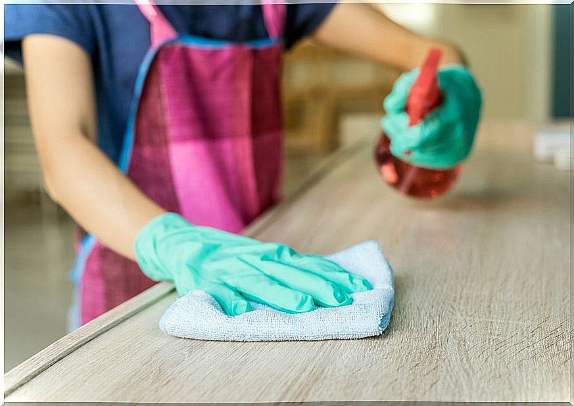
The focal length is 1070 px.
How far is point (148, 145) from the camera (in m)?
1.363
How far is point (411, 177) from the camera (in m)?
1.355
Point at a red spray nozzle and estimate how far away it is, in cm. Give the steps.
Location: (425, 89)
Opposite edges: (413, 125), (437, 48)
Apparent span = √((437 - 413)² + (125 - 48)²) = 81 px
True span ≈ 9.0 cm
Distance = focal length × true span / apparent span = 1070 × 9.0 / 81 = 118.9 cm
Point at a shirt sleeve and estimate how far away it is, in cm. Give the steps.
Location: (47, 25)
Opposite edges: (4, 26), (91, 23)
Apparent span = √((91 - 4)² + (26 - 23)²) = 87 px
True span ≈ 10.0 cm
Distance = focal length × true span / apparent span = 1070 × 10.0 / 87 = 123.0 cm
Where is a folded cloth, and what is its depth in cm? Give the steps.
Location: (297, 325)
Opposite edges: (163, 331), (394, 292)
Apparent span = √((394 - 163)² + (331 - 292)²) = 234 px
True span ≈ 20.4 cm
Distance = focal length × true span / apparent span = 1070 × 20.4 / 234 = 93.3 cm
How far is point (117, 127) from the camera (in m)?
1.372
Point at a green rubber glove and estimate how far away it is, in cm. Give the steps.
Location: (240, 268)
Opposite edges: (134, 244), (367, 290)
Apparent span = √((367 - 134)² + (290 - 244)²) = 237 px
True span ≈ 22.6 cm
Distance = focal length × true span / apparent span = 1070 × 22.6 / 237 = 102.0 cm
